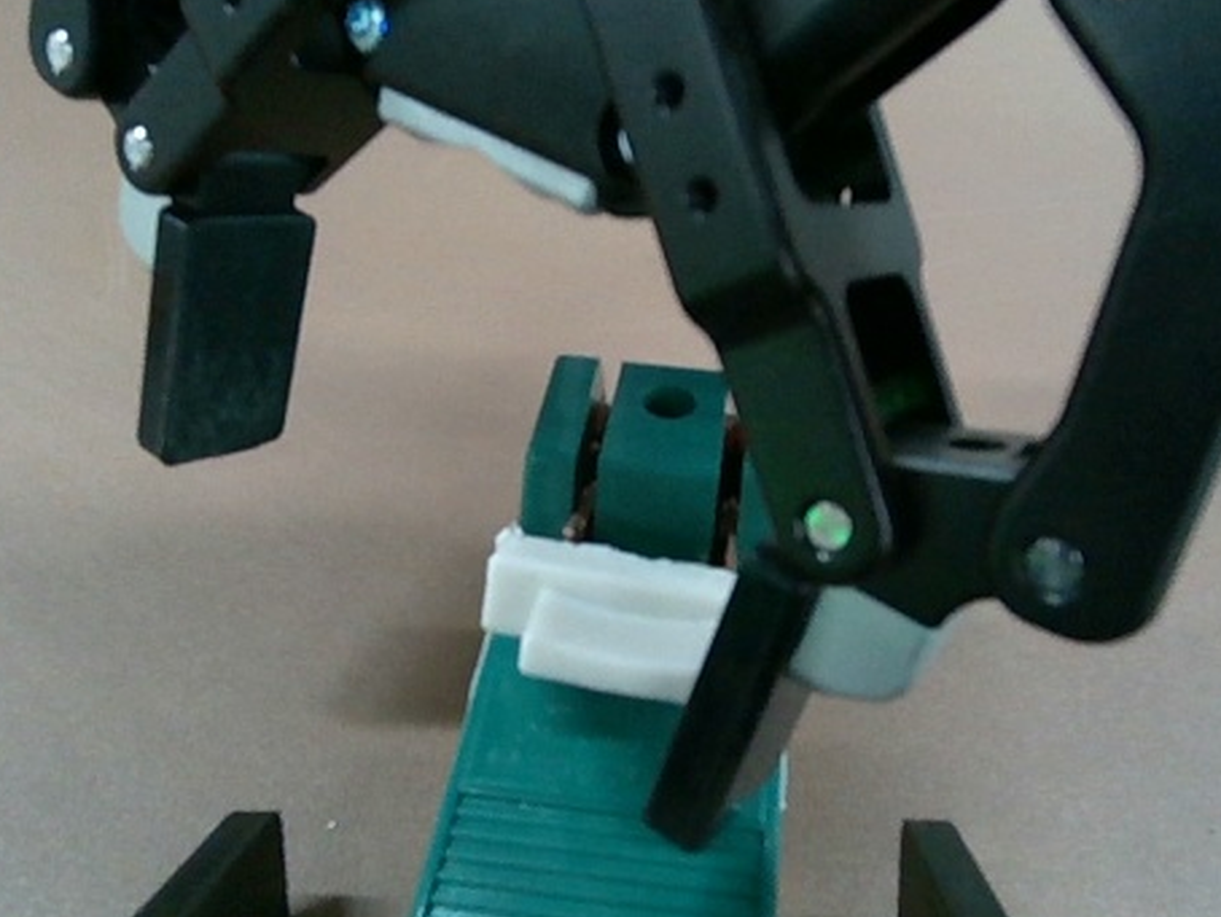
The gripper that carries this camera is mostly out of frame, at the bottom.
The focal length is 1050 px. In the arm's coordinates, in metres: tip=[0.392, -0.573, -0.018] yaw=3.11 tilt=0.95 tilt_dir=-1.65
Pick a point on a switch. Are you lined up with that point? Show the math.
Switch: at (601, 880)
Going straight down, the gripper lands at: (593, 878)
Gap right in the image ~ 0.002 m
Gap up in the image ~ -0.021 m
Image right, in the arm's axes = (cos(yaw), sin(yaw)) = (cos(3.11), sin(3.11)) = (-1.000, 0.032)
Image up, in the arm's axes = (-sin(yaw), cos(yaw)) = (-0.032, -1.000)
Move = gap right * image right + gap up * image up = 0.002 * (-1.000, 0.032) + (-0.021) * (-0.032, -1.000) = (-0.001, 0.021) m
New position = tip + move = (0.392, -0.573) + (-0.001, 0.021) = (0.391, -0.552) m
Distance to move = sqrt((-0.001)**2 + 0.021**2) = 0.021 m
Lined up (within 0.02 m)? 0.021 >= 0.02, so no
